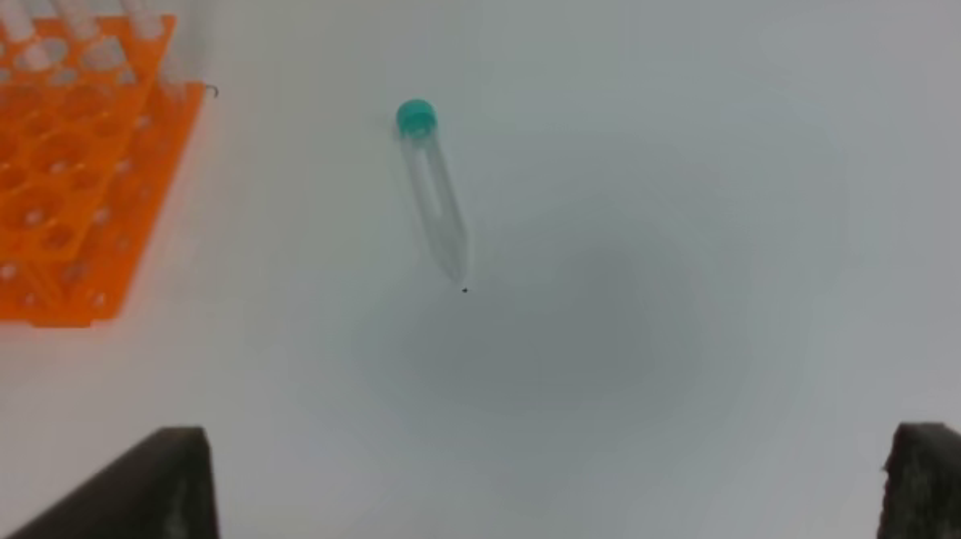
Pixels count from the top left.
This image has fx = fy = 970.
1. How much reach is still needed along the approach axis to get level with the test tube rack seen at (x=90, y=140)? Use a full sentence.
The remaining forward travel before the fingers are even with the test tube rack seen at (x=90, y=140) is 36.1 cm.
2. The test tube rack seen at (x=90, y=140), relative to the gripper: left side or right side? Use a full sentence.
Aligning the TCP with the test tube rack seen at (x=90, y=140) requires a shift to the left.
